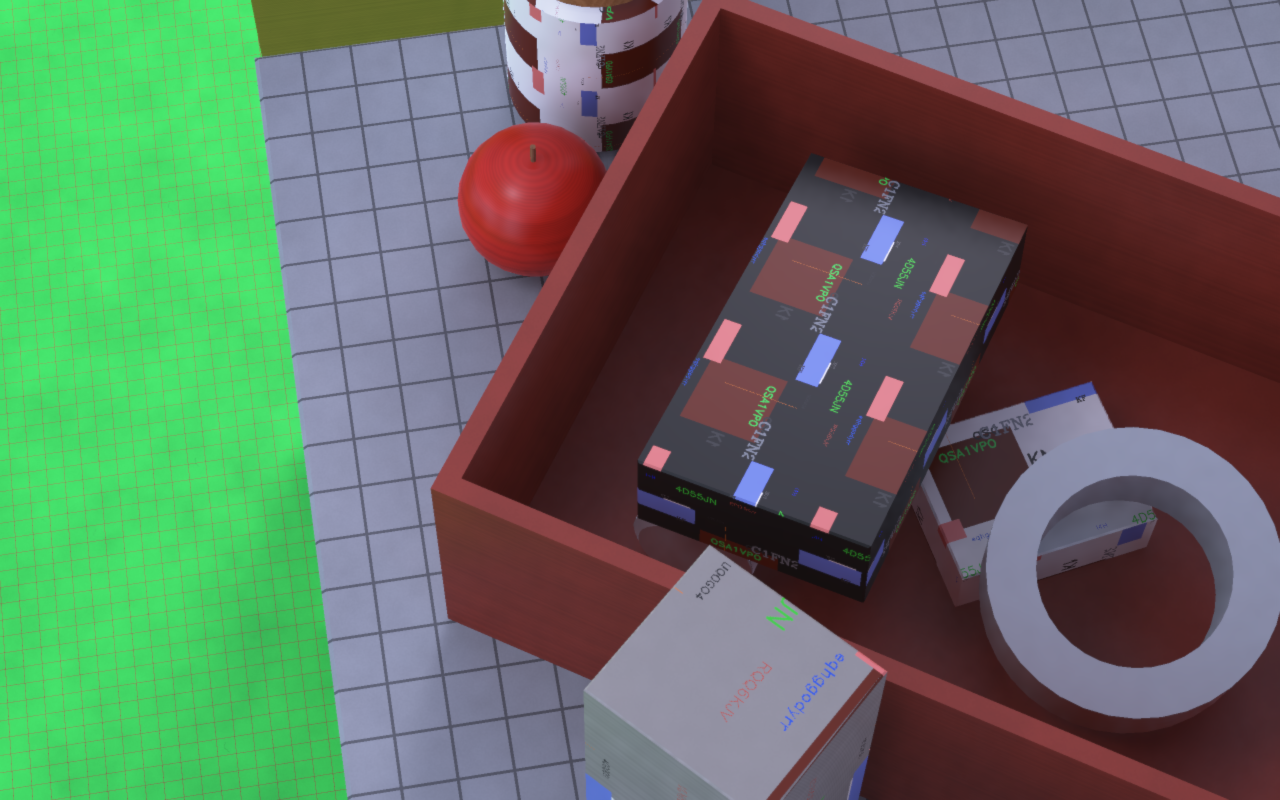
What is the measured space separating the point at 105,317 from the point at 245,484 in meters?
0.193

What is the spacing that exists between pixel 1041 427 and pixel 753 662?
0.892 feet

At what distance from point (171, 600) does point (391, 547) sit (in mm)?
930

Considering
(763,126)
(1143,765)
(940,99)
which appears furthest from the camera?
(763,126)

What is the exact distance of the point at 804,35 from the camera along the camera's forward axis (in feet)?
3.646

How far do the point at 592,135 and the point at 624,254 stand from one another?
0.338 feet

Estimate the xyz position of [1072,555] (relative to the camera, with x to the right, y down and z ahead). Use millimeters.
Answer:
(179, 64, 1108)

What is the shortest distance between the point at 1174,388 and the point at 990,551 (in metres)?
0.166

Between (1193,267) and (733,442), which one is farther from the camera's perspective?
(1193,267)

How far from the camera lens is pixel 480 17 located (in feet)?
5.505

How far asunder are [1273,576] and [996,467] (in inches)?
5.15

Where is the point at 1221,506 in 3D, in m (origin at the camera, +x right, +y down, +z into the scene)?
(0.227, 0.042, 1.044)

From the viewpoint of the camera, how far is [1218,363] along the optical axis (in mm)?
1172

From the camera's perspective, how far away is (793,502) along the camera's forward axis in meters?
1.012

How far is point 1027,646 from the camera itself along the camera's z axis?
1036 mm

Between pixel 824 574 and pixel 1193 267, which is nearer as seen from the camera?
pixel 824 574

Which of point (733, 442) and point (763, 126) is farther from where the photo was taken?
point (763, 126)

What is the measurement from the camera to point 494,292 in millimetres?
1190

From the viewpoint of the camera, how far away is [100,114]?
7.328ft

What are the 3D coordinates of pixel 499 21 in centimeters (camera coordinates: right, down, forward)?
(-8.8, -23.8, 168.5)

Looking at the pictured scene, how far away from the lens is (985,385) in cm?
116.6

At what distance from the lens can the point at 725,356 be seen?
1054 mm

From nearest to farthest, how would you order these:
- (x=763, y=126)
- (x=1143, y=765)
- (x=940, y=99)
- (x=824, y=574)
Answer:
(x=1143, y=765) < (x=824, y=574) < (x=940, y=99) < (x=763, y=126)
